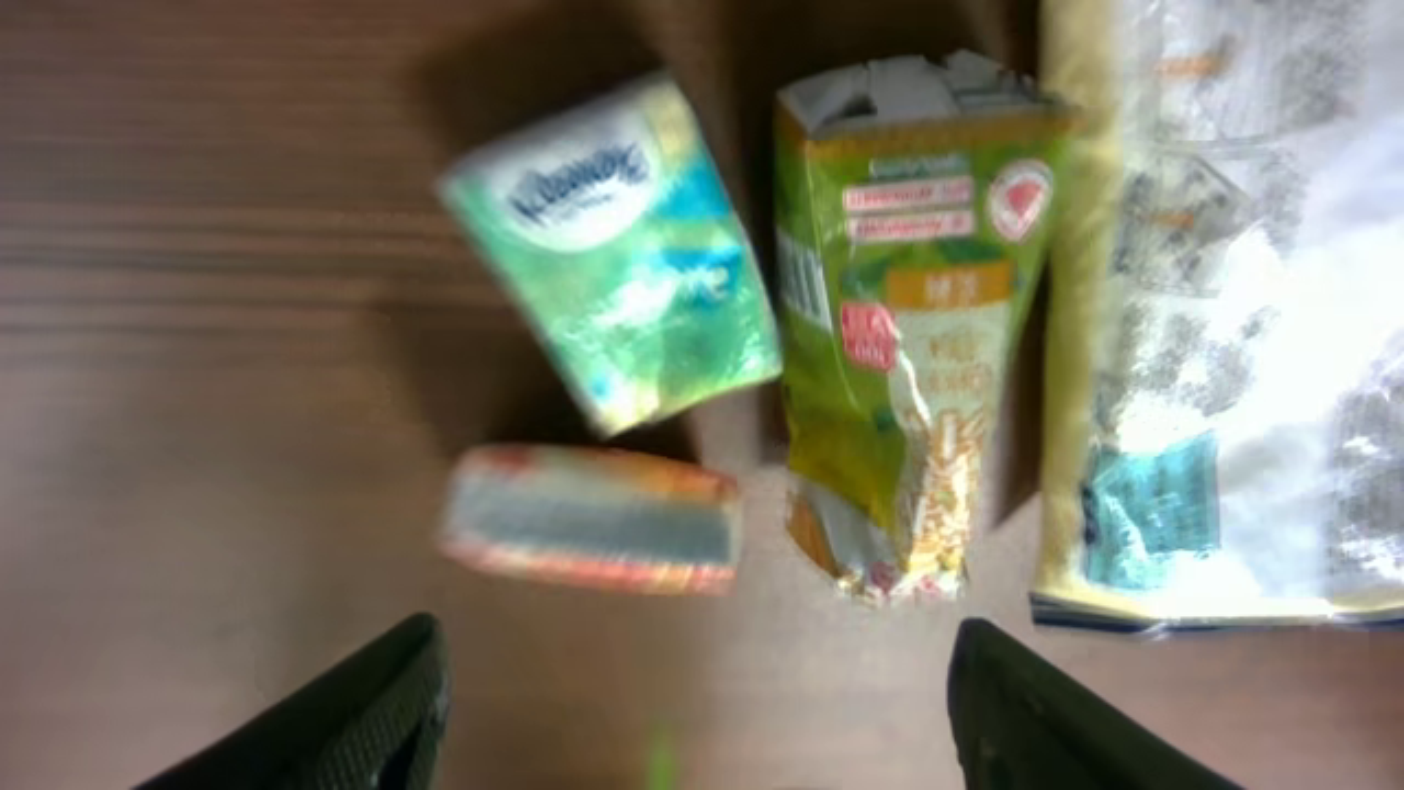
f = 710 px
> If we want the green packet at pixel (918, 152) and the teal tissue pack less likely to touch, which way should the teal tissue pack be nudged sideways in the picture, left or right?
left
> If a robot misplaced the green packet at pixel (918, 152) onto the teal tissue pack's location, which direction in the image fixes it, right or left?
right
